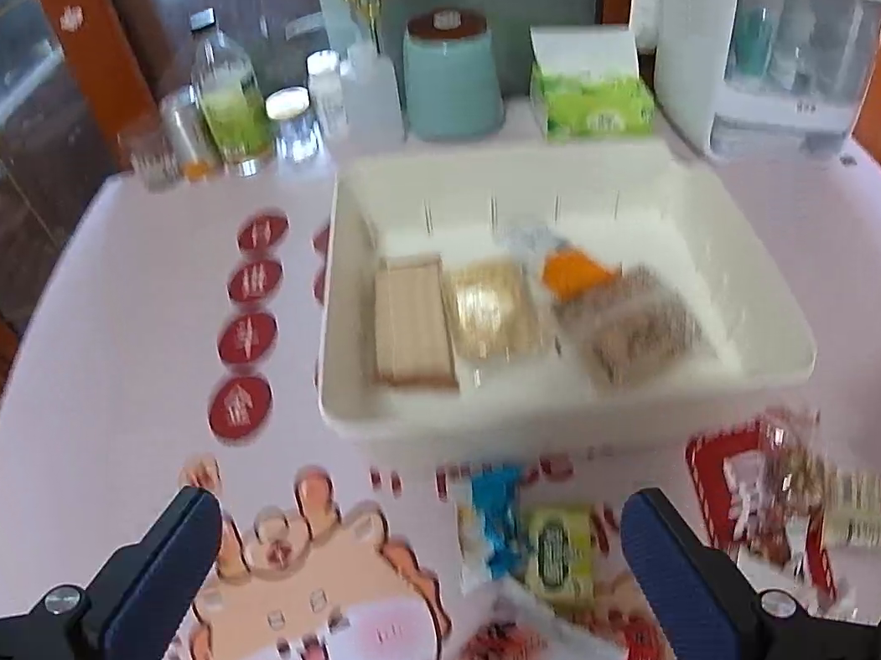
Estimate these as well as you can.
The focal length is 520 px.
The white dispenser is fixed in place; which horizontal direction should the brown wafer bar be shifted to reach it?
Options: right | left
right
In this photo, which way must the green tissue box at x=595, y=99 travel vertically to reach the green packet at x=557, y=551: up or down?
Options: down | up
down
Looking at this image, is the white tray at x=763, y=333 placed to the right or the left of the green tissue box at x=595, y=99?
Options: right | left
right
Is the pale biscuit pack too wide for the robot's fingers, which open to 3 centimetres?
Options: No | Yes
Yes
With the orange-tipped packet at x=574, y=270 as the goal, is the required motion of the white dispenser to the left or to the right in the image?
Options: left | right
left
i need to know: does the green packet at x=557, y=551 go farther from the camera or closer to the camera when it's moved to the green tissue box at x=595, y=99?
Options: closer | farther
farther
The teal canister is the goal; which way does the white tray at x=763, y=333 move relative to the camera: farther or closer?
Options: farther | closer
farther
